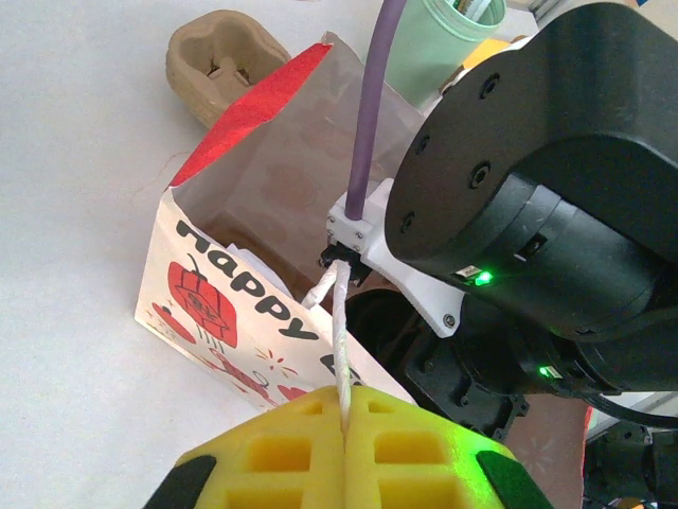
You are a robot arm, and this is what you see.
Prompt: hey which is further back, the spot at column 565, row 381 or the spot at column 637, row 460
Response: the spot at column 637, row 460

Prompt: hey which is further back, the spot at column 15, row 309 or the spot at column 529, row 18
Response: the spot at column 529, row 18

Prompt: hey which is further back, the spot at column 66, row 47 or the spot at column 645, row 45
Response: the spot at column 66, row 47

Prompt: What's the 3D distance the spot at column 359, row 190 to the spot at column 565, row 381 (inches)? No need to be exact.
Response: 4 inches

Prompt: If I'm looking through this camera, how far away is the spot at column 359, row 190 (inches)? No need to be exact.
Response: 7 inches

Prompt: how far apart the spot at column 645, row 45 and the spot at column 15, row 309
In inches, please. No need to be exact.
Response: 16 inches

